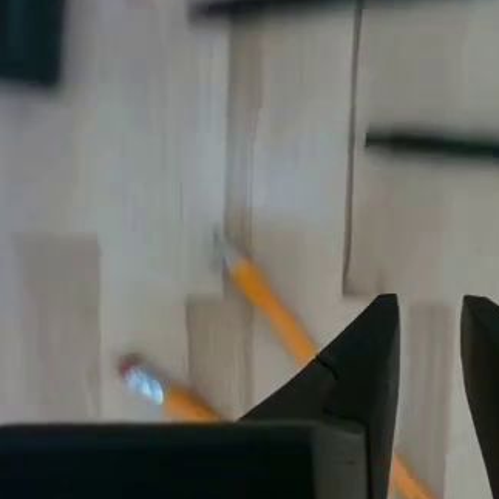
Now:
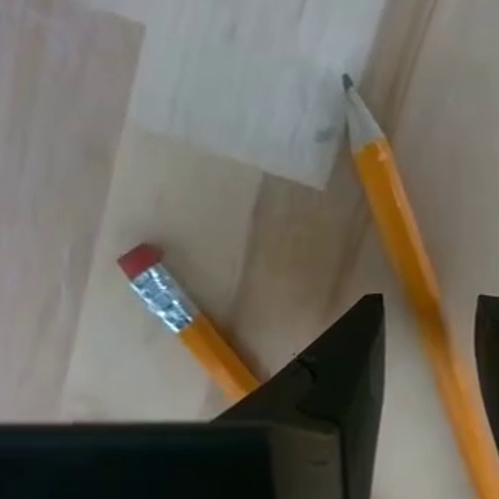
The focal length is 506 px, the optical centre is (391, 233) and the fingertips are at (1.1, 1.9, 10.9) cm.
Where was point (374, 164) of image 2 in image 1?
[245, 274]
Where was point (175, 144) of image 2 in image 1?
[132, 292]
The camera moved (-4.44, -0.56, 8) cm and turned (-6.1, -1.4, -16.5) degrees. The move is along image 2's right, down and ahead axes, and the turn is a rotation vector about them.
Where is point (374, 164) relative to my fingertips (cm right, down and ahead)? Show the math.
Same point in image 1: (245, 274)
Lens distortion: small
Without the rotation = (245, 274) rotated by (6.1, 1.4, 16.5) degrees = (260, 180)
Disparity in x = 260 − 374 = -114 px
Pixels from centre = 260 − 391 = -131 px
Depth = (focal length × move right − pixels from centre × move ahead) ÷ disparity = (506 × (-4.44) − (-131) × 8) ÷ (-114) = (-2246.64 − (-1048)) ÷ (-114) = -1198.64 ÷ (-114) = 10.5 cm
Right of the camera = (x − centre x) × depth ÷ focal length = (374 − 391) × 10.5 ÷ 506 = -0.4 cm
Down from the camera = (y − centre y) × depth ÷ focal length = (164 − 233) × 10.5 ÷ 506 = -1.4 cm
Offset = (right, down, depth) − fingertips = (-0.4, -1.4, 10.5) − (1.1, 1.9, 10.9) = (-1.5, -3.3, -0.4) cm
Between the fingers? no
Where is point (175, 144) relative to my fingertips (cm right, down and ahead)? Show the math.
Same point in image 1: (132, 292)
Lens distortion: small, but the parallax is too slight for a reliable depth
Depth by eye ≈ 10.5 cm
Right of the camera = (x − centre x) × depth ÷ focal length = (175 − 391) × 10.5 ÷ 506 = -4.5 cm
Down from the camera = (y − centre y) × depth ÷ focal length = (144 − 233) × 10.5 ÷ 506 = -1.8 cm
Offset = (right, down, depth) − fingertips = (-4.5, -1.8, 10.5) − (1.1, 1.9, 10.9) = (-5.6, -3.7, -0.4) cm
Between the fingers? no
